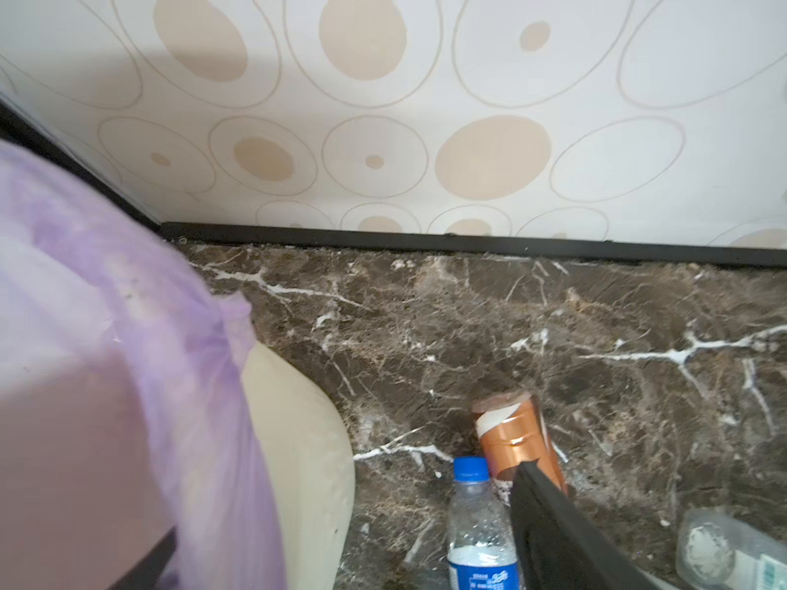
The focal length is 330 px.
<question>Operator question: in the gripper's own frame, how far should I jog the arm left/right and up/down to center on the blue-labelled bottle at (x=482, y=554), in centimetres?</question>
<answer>You'd move 8.0 cm to the right and 19.7 cm down.</answer>
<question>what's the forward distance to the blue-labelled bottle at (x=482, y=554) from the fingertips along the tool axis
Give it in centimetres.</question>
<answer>Roughly 8.3 cm.</answer>
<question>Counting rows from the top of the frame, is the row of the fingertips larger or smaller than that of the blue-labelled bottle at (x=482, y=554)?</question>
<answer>The row number is smaller for the fingertips.</answer>
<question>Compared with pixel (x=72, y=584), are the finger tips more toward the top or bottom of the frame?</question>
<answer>The finger tips are nearer the top of the frame than pixel (x=72, y=584).</answer>
